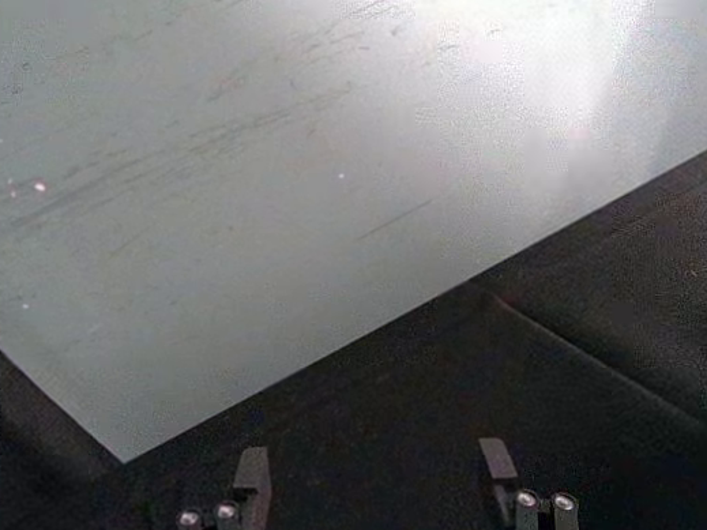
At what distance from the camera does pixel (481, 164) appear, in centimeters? ~75.9 cm.
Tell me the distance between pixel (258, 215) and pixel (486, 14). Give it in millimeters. ~397 mm.
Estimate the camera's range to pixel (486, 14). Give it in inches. ~27.2 in.
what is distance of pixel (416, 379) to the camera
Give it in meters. ~0.369 m.
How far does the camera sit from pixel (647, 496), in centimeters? ~24.6 cm.
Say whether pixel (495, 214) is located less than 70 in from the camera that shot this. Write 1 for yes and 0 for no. 1
